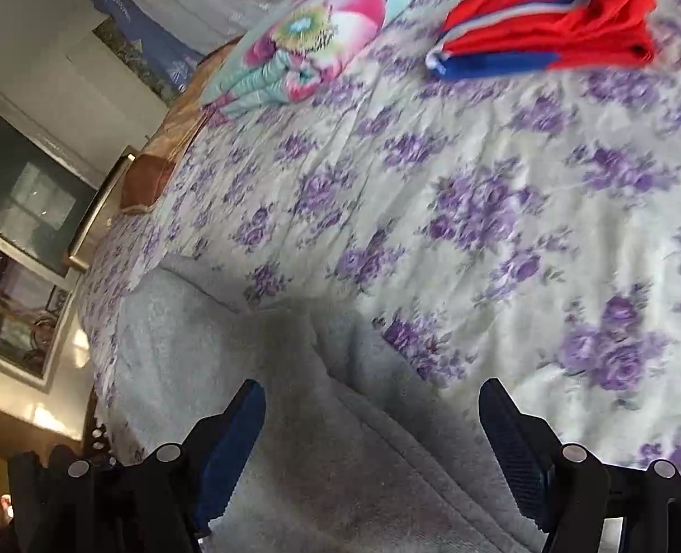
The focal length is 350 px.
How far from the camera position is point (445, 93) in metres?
0.27

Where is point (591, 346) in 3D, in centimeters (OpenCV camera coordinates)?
(10.8, 2.9, 11.8)

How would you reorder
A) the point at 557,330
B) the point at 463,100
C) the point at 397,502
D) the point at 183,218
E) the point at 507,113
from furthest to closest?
the point at 183,218 → the point at 463,100 → the point at 507,113 → the point at 557,330 → the point at 397,502

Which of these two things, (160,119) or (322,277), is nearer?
(322,277)

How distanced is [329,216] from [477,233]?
0.13 meters

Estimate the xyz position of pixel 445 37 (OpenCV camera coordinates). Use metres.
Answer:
(0.094, -0.231, 0.260)

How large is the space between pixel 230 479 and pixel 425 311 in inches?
5.34

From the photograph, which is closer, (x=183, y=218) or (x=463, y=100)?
(x=463, y=100)

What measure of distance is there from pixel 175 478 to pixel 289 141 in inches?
14.47

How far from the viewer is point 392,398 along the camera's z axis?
156 mm

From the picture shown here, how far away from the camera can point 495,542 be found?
0.300ft

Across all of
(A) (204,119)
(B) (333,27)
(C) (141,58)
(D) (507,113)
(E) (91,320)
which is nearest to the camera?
(D) (507,113)

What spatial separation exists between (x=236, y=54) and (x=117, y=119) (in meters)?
1.29

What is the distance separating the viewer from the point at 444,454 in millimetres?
131

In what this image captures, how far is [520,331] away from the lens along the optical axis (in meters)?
0.14

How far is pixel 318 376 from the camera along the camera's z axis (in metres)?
0.15

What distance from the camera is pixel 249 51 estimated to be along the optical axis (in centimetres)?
43.3

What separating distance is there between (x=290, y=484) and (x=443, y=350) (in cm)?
9.9

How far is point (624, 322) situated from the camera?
110 mm

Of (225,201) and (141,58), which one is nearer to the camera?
(225,201)

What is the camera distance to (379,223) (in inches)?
9.43

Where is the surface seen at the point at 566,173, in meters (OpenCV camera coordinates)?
(0.129, -0.062, 0.161)

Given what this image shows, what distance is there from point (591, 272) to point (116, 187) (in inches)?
70.73
